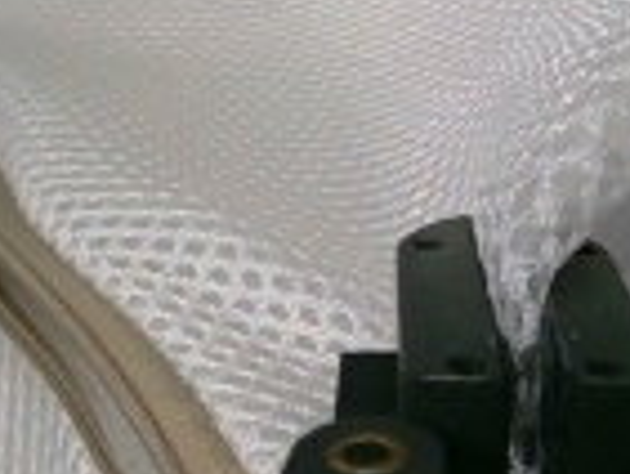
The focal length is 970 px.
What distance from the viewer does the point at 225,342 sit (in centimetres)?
11.2

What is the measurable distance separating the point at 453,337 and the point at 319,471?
20 millimetres

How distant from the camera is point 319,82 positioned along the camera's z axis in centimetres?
20.5

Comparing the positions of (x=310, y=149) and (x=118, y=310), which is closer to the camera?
(x=118, y=310)

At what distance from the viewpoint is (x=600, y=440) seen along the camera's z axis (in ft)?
0.241

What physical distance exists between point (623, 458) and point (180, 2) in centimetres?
18.7

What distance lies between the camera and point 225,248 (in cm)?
12.5

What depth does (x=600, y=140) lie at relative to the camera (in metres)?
0.099

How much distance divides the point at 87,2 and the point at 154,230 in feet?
0.423

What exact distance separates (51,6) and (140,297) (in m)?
0.145

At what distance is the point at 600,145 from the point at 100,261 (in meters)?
0.068

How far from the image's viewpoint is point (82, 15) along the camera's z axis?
0.241 meters

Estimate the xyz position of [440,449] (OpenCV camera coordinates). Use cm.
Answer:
(0.9, 1.6, 7.0)

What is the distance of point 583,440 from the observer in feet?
0.242

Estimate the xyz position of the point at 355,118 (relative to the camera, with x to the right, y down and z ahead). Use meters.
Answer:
(0.008, -0.023, 0.194)

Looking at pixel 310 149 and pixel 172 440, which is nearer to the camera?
pixel 172 440

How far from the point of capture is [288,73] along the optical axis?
0.685 ft

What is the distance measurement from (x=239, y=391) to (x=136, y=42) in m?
0.142

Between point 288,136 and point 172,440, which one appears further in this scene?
point 288,136

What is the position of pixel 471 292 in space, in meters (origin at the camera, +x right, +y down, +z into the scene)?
(0.015, 0.005, 0.091)

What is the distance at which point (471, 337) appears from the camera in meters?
0.083
